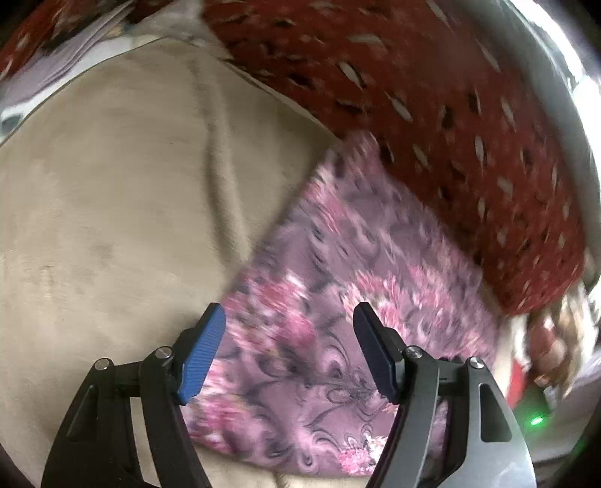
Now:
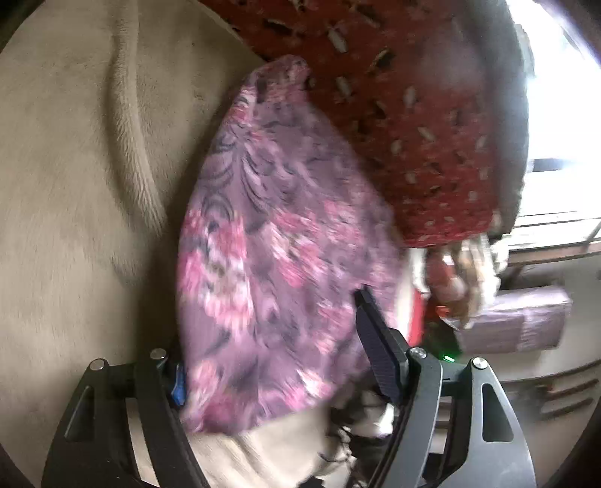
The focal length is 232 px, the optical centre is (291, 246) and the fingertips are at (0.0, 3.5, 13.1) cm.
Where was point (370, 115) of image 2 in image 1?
[451, 179]
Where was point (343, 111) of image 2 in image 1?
[428, 182]
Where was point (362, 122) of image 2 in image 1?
[445, 188]
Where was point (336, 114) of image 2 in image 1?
[422, 186]
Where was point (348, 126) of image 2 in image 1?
[434, 195]
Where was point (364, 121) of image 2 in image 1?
[446, 187]
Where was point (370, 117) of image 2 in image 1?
[451, 181]
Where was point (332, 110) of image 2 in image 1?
[417, 182]
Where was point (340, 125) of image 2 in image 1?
[426, 195]
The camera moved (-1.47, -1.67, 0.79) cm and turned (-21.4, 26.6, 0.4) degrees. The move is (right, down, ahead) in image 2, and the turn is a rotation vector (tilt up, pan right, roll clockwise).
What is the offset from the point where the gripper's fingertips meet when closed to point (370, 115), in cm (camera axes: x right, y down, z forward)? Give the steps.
Match in image 1: (451, 179)
Lens distortion: too large to triangulate
Estimated depth ≈ 26.0 cm
Right of the camera ≈ 10.6 cm
Down from the camera ≈ -17.4 cm
Offset = (right, down, depth) - fingertips = (10.6, -17.4, 26.0) - (0.0, 3.5, 13.1) = (10.6, -20.9, 12.9) cm
Would closing now pinch that exact spot? no
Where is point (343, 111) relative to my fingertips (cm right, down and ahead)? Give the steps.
Match in image 1: (428, 182)
Lens distortion: too large to triangulate
Estimated depth ≈ 26.5 cm
Right of the camera ≈ 7.0 cm
Down from the camera ≈ -18.0 cm
Offset = (right, down, depth) - fingertips = (7.0, -18.0, 26.5) - (0.0, 3.5, 13.1) = (7.0, -21.5, 13.4) cm
Would closing now pinch that exact spot? no
